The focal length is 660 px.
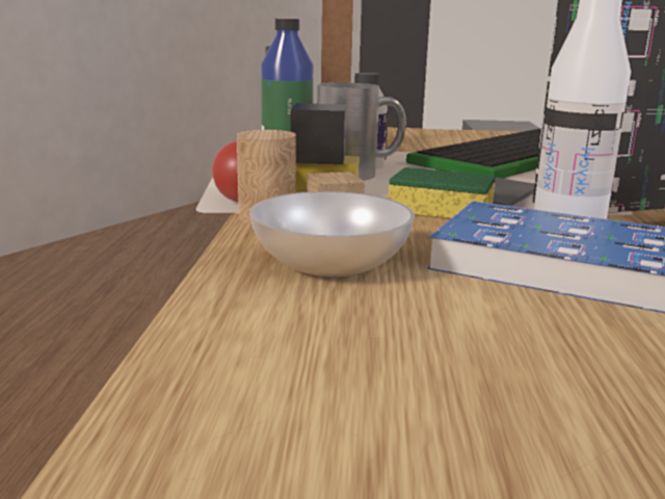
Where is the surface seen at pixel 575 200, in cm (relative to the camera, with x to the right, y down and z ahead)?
(19.9, -4.0, 53.9)

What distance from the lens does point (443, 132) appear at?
109.8 cm

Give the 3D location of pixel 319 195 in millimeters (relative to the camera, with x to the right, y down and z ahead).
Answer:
(-10, -43, 528)

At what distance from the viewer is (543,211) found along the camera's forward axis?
54.7cm

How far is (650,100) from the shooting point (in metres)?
0.613

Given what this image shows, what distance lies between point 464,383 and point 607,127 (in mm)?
292

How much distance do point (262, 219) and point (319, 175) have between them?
11.2 centimetres

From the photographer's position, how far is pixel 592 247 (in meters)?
0.459

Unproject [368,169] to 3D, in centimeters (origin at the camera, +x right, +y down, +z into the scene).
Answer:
(4.1, -9.1, 74.9)

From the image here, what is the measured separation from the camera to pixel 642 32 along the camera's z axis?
1.924ft

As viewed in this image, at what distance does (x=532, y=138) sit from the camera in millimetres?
949

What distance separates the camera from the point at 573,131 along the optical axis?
1.721 ft

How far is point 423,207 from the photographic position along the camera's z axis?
0.611m

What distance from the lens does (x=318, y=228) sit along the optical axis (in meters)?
0.525

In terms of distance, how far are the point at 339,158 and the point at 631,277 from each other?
310 mm
